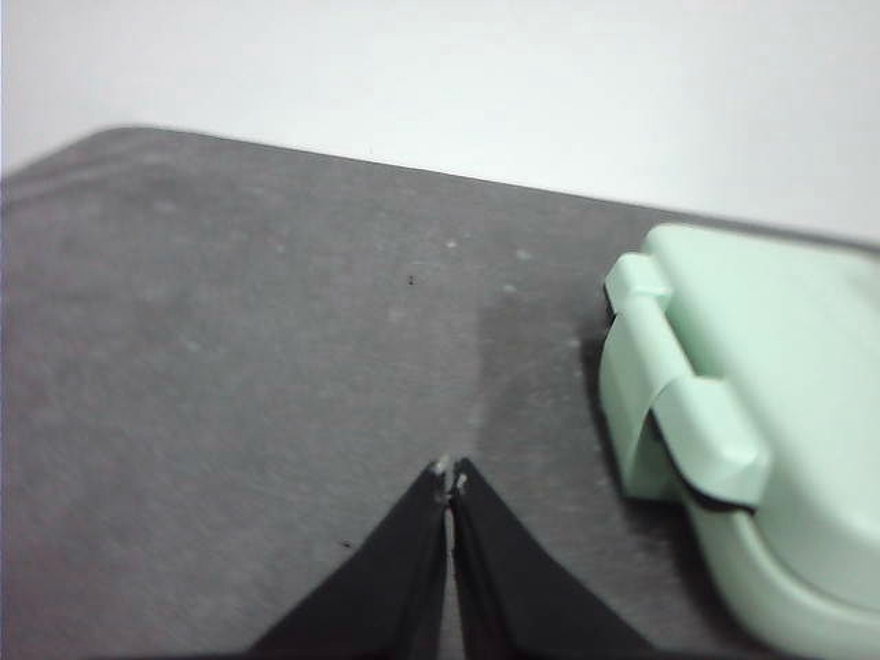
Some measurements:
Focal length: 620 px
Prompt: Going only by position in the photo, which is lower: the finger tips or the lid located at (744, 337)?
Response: the finger tips

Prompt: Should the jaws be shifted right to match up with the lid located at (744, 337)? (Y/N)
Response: Y

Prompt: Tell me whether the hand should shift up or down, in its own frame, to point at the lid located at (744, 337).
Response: down

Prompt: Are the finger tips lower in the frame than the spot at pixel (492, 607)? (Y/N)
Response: N

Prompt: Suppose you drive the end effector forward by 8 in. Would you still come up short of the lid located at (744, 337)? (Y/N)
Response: N

